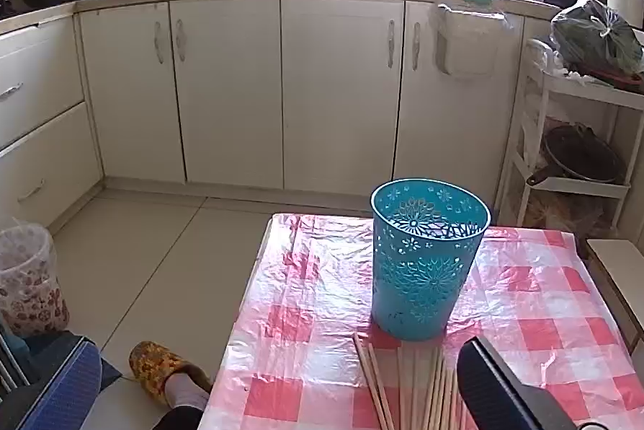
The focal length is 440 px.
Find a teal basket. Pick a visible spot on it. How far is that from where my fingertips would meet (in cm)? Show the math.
Where the fingertips would meet: at (275, 330), depth ≈ 13.1 cm
Teal basket: at (429, 224), depth ≈ 53.0 cm
Ahead = object depth - fingertip depth = 53.0 - 13.1 = 39.9 cm
Right of the fingertips ≈ 19.2 cm
Down from the fingertips ≈ -2.4 cm
Distance = sqrt(ahead^2 + right^2 + down^2) = sqrt(39.9^2 + 19.2^2 + (-2.4)^2) = 44.3 cm
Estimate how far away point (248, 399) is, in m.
0.43
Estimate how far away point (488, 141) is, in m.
1.29
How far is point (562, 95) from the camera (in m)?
1.10
